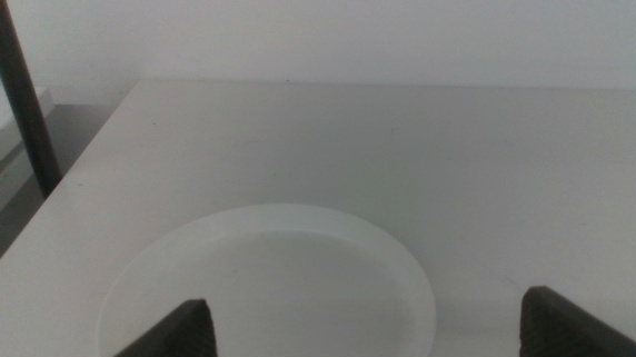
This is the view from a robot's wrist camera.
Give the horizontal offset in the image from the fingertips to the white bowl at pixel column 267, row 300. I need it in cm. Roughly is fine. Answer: 6cm to the left
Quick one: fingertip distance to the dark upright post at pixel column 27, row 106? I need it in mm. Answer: 380mm
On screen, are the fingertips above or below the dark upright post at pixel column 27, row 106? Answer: below
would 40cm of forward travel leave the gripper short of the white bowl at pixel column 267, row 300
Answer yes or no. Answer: no
